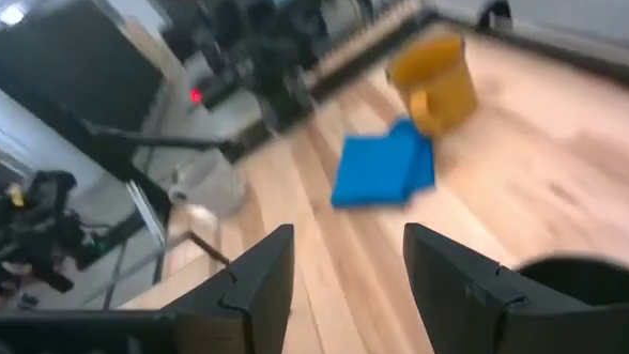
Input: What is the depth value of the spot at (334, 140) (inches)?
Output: 25 inches.
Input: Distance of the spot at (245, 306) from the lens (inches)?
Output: 2 inches.
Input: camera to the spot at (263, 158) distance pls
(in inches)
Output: 29 inches.
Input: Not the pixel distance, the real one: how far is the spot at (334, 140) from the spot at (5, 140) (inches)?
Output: 152 inches.
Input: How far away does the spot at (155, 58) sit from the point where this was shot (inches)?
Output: 185 inches.
